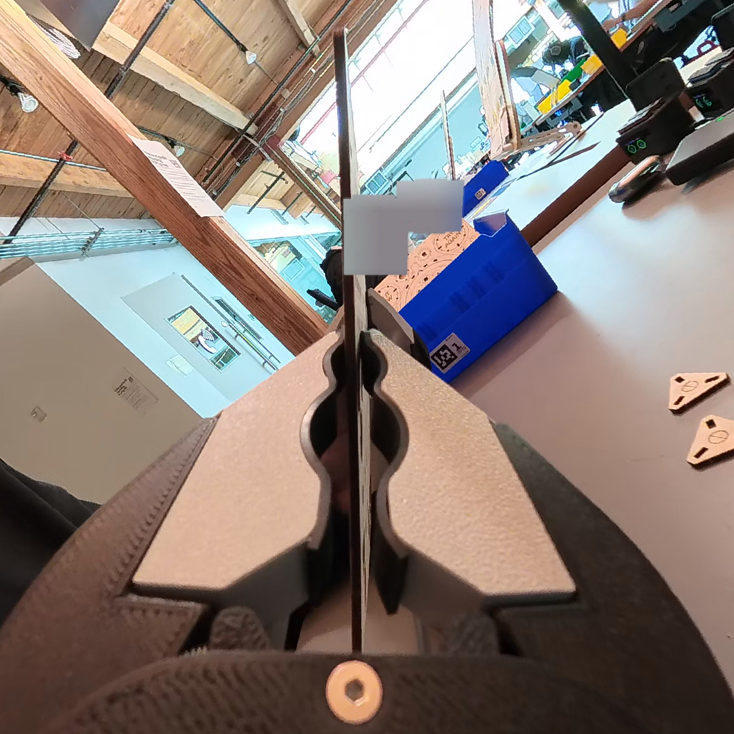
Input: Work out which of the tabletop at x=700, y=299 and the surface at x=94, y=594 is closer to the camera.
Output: The surface at x=94, y=594
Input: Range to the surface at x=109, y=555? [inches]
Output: Roughly 3 inches
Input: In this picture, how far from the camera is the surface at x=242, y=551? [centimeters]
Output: Roughly 7 centimeters
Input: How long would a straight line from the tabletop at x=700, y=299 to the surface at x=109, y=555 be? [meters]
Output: Roughly 0.35 meters
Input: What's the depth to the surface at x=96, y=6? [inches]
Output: Roughly 81 inches
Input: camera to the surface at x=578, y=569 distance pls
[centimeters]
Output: Roughly 7 centimeters
